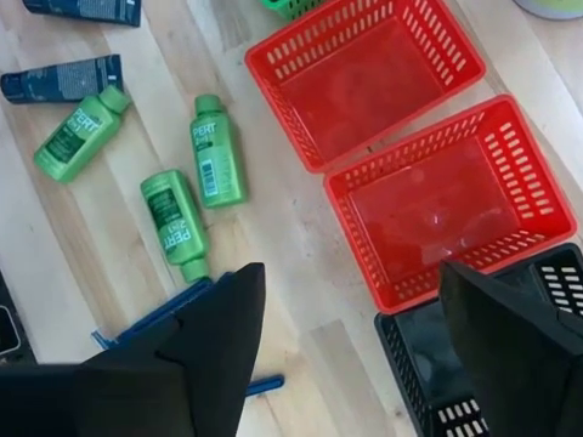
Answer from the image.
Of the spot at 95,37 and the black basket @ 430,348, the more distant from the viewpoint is the spot at 95,37.
